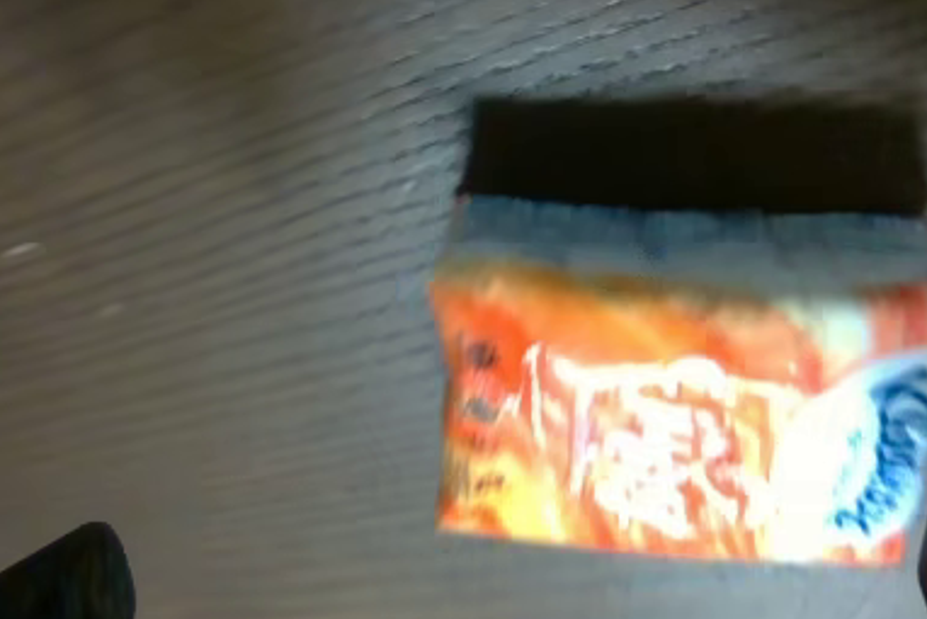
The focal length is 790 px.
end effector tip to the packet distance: 0.037 metres
